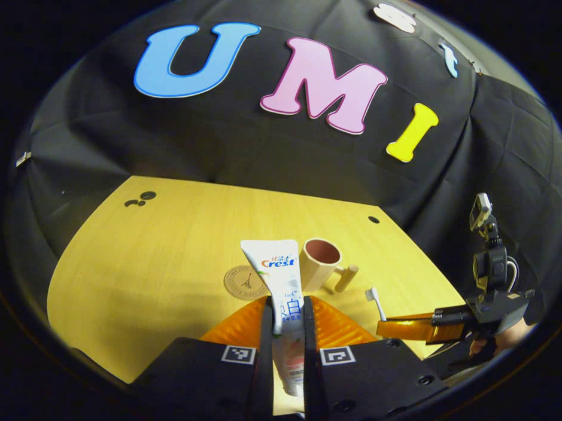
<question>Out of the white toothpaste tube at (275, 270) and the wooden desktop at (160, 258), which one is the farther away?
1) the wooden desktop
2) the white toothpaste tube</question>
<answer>1</answer>
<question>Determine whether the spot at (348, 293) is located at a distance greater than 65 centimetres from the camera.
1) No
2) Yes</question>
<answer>1</answer>
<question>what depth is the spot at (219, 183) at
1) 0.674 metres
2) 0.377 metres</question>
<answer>1</answer>
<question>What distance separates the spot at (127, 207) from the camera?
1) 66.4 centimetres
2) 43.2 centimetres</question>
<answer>2</answer>
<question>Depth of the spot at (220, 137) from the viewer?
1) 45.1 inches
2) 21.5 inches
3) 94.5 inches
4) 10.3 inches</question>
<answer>2</answer>
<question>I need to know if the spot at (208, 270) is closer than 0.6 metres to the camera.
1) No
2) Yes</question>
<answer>2</answer>
